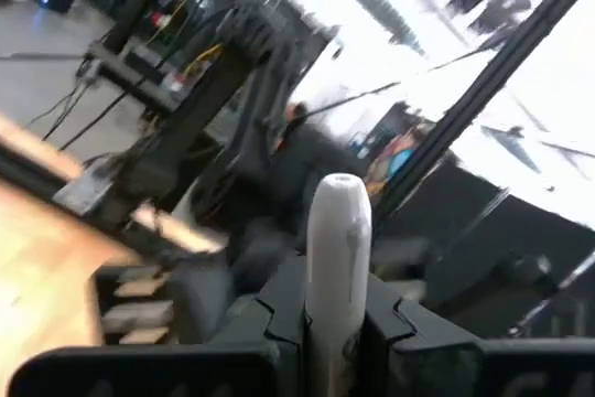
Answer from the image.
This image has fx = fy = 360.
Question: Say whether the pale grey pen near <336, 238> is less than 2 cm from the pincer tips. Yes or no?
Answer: No.

